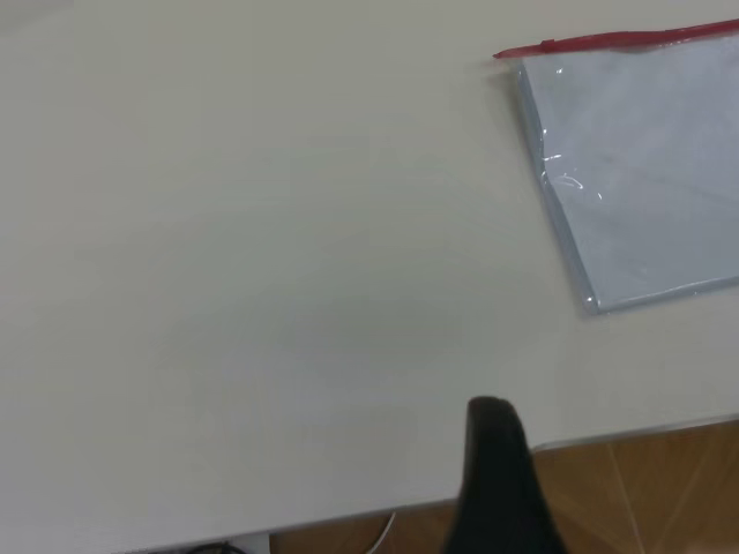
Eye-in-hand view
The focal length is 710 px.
1. the camera and the point at (248,436) more than 10 inches apart? Return a boolean.
true
2. The point at (449,358) is how far from the bag at (647,173) in inches?
8 inches
3. Where along the depth axis is the bag at (647,173), counting from the camera in inches?
21 inches
4. Report the depth value at the point at (5,435). (Unit: inches)
19 inches
5. closer one? the point at (208,431) / the point at (58,76)
the point at (208,431)
